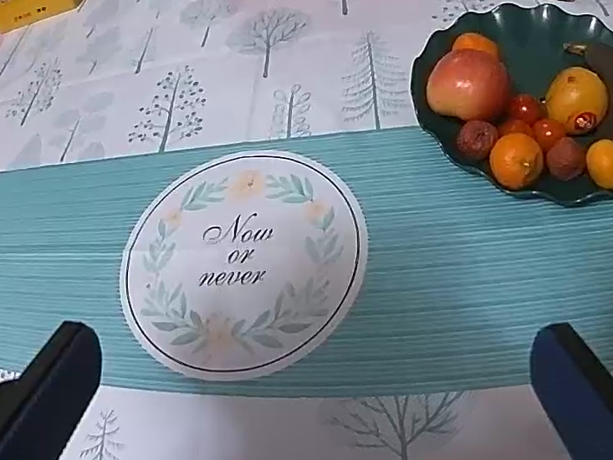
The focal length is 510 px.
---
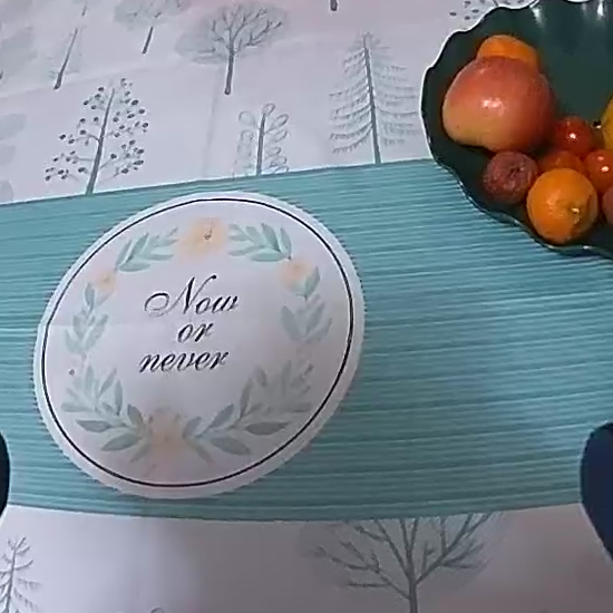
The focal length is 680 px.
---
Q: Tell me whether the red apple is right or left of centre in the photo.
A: right
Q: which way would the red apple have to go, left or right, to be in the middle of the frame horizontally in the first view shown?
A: left
